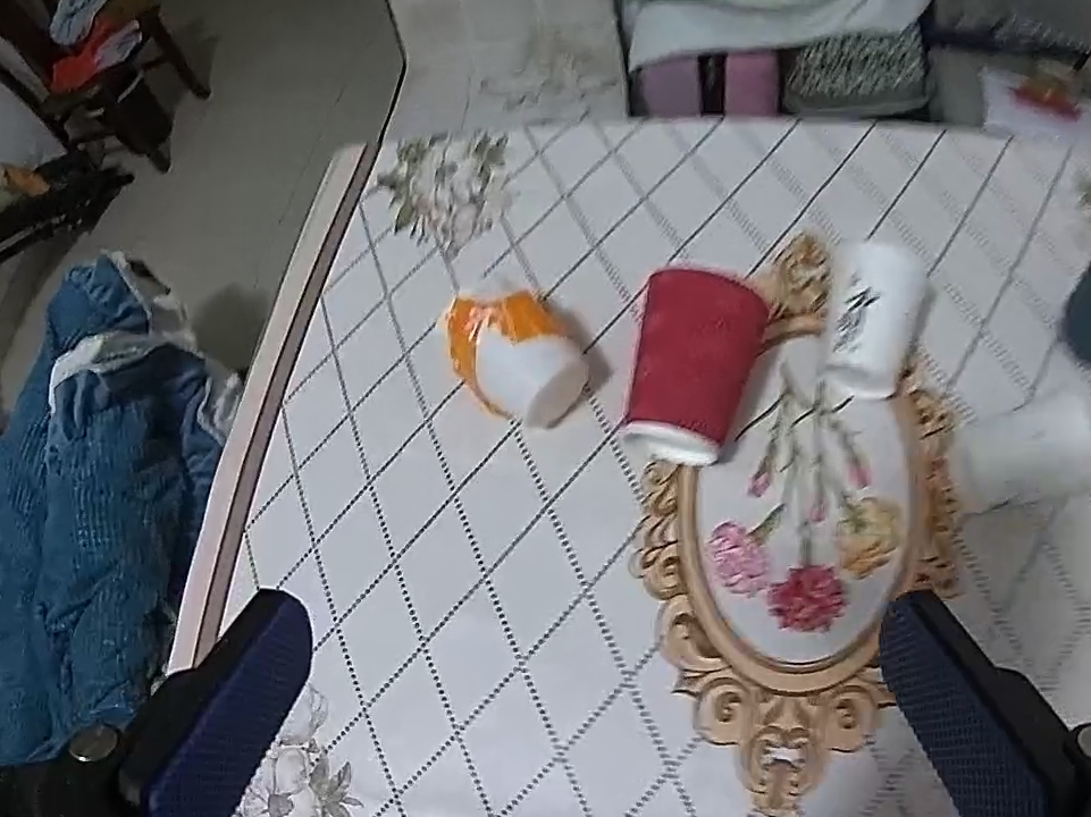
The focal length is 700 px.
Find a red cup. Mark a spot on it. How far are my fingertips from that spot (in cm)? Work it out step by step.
Where the fingertips would meet: at (588, 570), depth: about 13.1 cm
Red cup: at (693, 354), depth: about 43.1 cm
Ahead = object depth - fingertip depth = 43.1 - 13.1 = 30.0 cm
Right of the fingertips: about 6.5 cm
Down from the fingertips: about -5.7 cm
Straight-line distance = sqrt(ahead^2 + right^2 + down^2) = sqrt(30.0^2 + 6.5^2 + (-5.7)^2) = 31.2 cm
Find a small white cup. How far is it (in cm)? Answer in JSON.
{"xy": [1031, 445], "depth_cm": 36.8}
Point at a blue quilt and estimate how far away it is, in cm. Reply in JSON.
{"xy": [66, 507], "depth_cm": 77.4}
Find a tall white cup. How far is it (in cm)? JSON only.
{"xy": [872, 320], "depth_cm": 42.9}
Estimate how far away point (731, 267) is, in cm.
53.3
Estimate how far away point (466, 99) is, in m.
1.136
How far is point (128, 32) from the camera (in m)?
1.616
